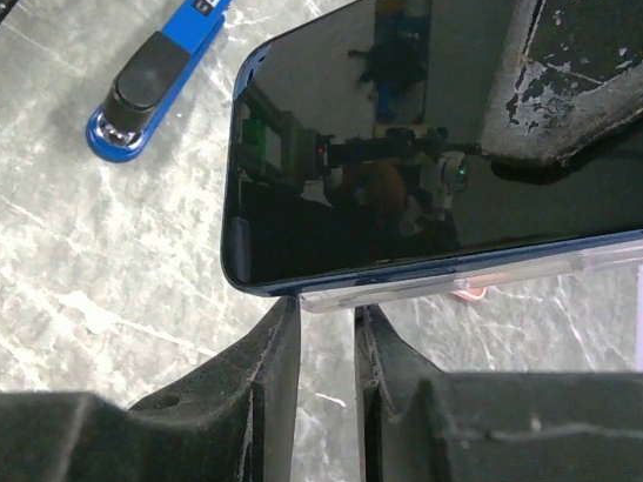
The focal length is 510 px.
distance the spot at column 455, row 231 to the spot at column 610, row 1 (cm) = 5
deeper of the spot at column 611, row 195 and the spot at column 48, row 48 = spot at column 48, row 48
the spot at column 299, row 276 camera distance (cm) = 11
distance camera to the spot at column 615, row 406 (cm) = 3
the spot at column 490, row 345 observed depth (cm) = 48
the spot at column 455, row 231 distance from lens (cm) = 9
estimated depth of the spot at column 610, row 1 (cm) = 8
estimated 3D distance, the spot at column 611, row 195 to the spot at column 615, row 406 (cm) = 6
